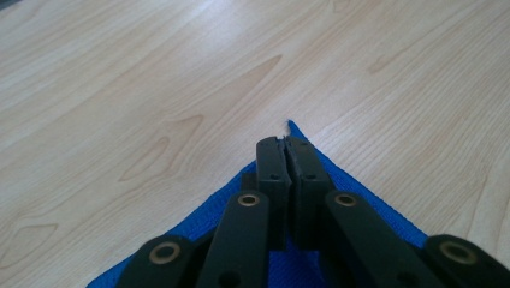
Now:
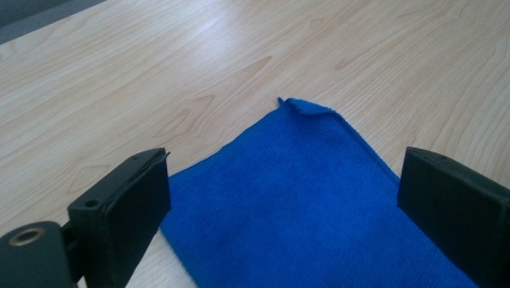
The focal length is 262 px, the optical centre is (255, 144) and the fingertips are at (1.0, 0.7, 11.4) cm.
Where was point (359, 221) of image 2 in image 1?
out of view
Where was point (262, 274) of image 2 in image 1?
out of view
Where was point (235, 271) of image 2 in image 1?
out of view
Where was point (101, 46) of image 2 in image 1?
[57, 44]
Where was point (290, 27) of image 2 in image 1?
[306, 11]
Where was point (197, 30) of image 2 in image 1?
[183, 19]
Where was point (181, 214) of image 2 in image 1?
out of view
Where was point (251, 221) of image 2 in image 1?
out of view
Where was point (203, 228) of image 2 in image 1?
out of view
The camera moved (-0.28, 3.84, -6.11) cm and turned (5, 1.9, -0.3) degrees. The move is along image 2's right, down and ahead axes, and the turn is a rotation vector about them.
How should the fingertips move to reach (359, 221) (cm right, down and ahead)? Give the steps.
Match in image 1: out of view, so can't triangulate
Depth ~ 17.6 cm
Right of the camera = (x - centre x) * depth / focal length = (359 - 255) * 17.6 / 262 = 7.0 cm
Down from the camera = (y - centre y) * depth / focal length = (221 - 144) * 17.6 / 262 = 5.2 cm
From the fingertips = (right, down, depth) - fingertips = (7.0, 5.2, 17.6) - (1.0, 0.7, 11.4) = (6.0, 4.5, 6.2) cm
Between the fingers? no
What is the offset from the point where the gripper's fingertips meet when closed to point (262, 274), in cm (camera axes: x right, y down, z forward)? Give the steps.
Match in image 1: out of view, so can't triangulate
Depth ~ 15.8 cm
Right of the camera = (x - centre x) * depth / focal length = (262 - 255) * 15.8 / 262 = 0.4 cm
Down from the camera = (y - centre y) * depth / focal length = (274 - 144) * 15.8 / 262 = 7.8 cm
From the fingertips = (right, down, depth) - fingertips = (0.4, 7.8, 15.8) - (1.0, 0.7, 11.4) = (-0.6, 7.1, 4.4) cm
Between the fingers? no
